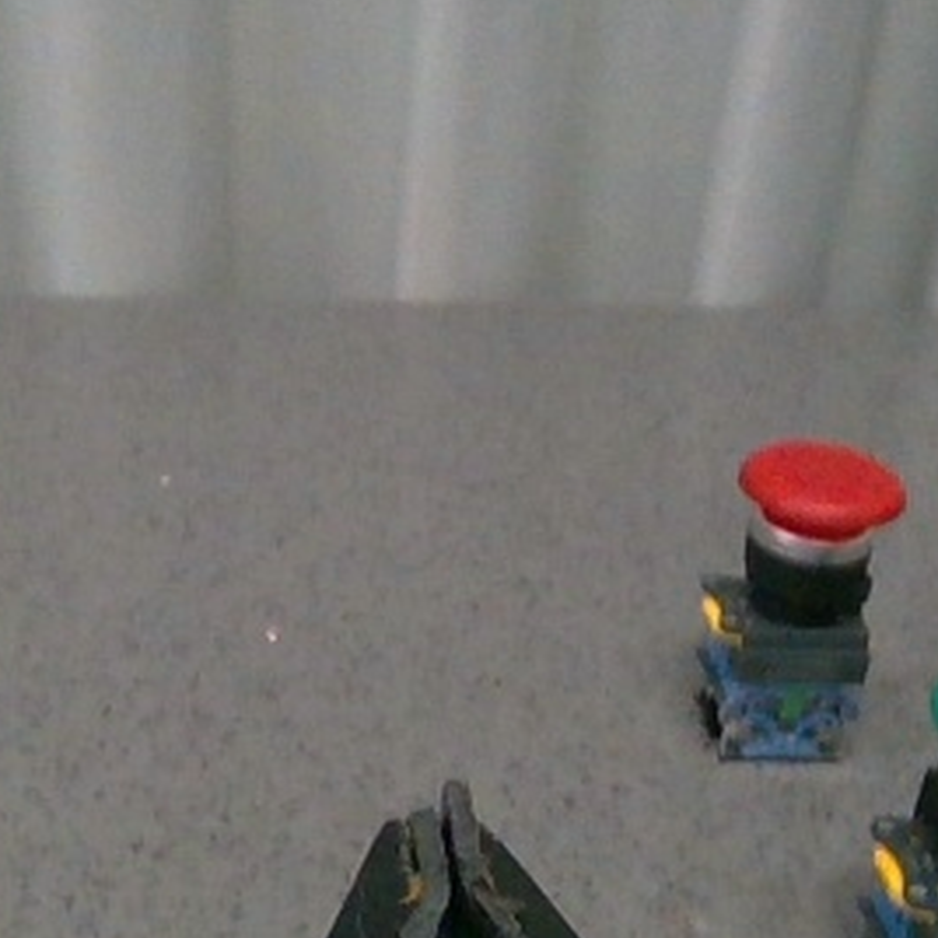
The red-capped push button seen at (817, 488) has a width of 1.5 inches.
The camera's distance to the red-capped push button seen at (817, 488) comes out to 12.7 inches.
